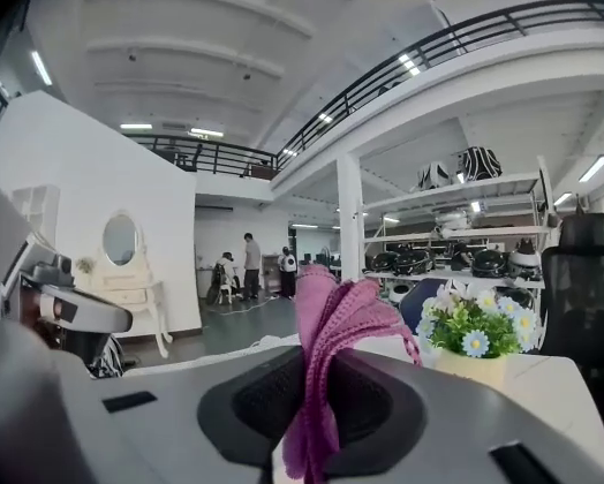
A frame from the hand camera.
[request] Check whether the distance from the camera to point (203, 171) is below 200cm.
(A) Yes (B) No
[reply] (B)
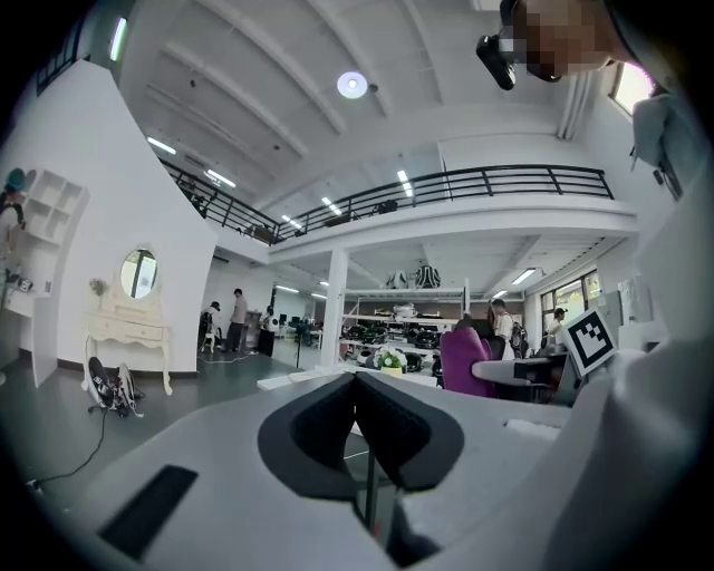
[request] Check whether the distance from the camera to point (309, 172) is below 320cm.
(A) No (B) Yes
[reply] (A)
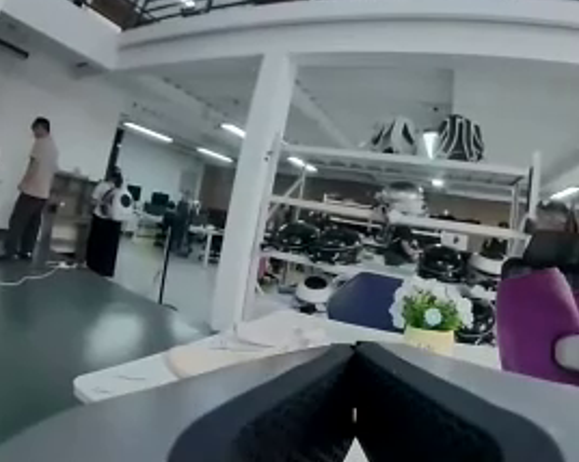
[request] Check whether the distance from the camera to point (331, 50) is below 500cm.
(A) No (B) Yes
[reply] (B)
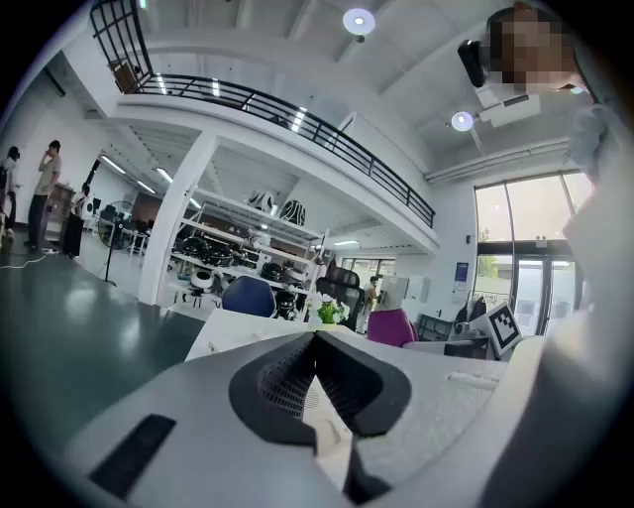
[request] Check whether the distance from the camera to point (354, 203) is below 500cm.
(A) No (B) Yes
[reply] (B)
